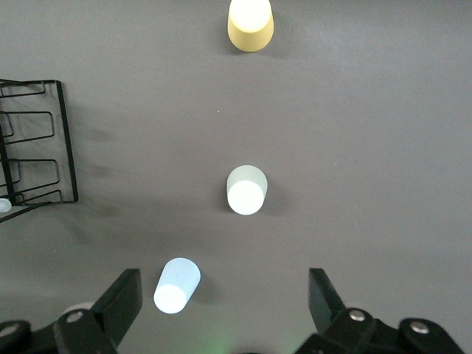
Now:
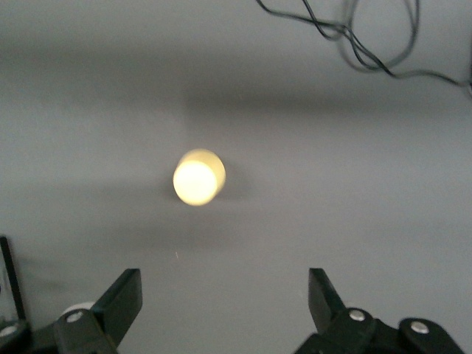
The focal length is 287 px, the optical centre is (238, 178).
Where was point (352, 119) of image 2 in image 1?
out of view
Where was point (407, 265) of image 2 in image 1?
[447, 143]
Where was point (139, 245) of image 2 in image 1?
[183, 98]
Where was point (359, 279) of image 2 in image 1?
[396, 153]
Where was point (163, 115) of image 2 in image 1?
out of view
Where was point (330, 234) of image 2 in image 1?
[372, 102]
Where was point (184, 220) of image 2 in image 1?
[228, 74]
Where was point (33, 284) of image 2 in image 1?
[81, 130]
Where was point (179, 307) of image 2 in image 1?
[215, 165]
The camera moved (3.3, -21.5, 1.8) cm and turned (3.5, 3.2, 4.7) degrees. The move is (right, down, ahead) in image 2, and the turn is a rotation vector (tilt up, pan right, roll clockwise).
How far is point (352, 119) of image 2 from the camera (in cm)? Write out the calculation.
Match in image 1: out of view, so can't triangulate
Depth ≈ 46.0 cm
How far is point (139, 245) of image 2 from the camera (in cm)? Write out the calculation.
Match in image 1: (183, 98)
Lens distortion: small
Without the rotation = (183, 98) rotated by (-3.5, -3.2, -4.7) degrees = (161, 121)
Shift in y = 121 − 245 = -124 px
Pixels from centre = 121 − 178 = -57 px
Depth = (focal length × move down − pixels from centre × move ahead) ÷ shift = (287 × (-21.5) − (-57) × 1.8) ÷ (-124) = (-6170.5 − (-102.6)) ÷ (-124) = -6067.9 ÷ (-124) = 48.9 cm
